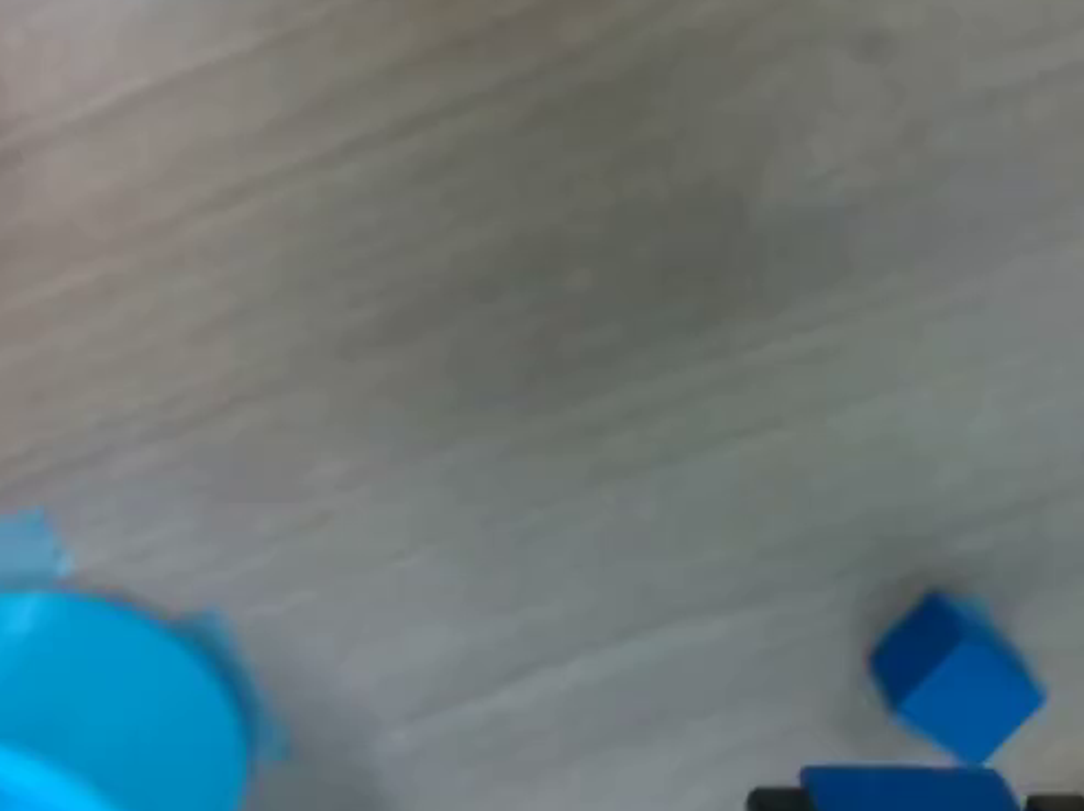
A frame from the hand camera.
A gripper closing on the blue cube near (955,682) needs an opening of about 3 centimetres.
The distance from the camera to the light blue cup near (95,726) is 26 centimetres.
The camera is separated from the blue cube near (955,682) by 30 centimetres.
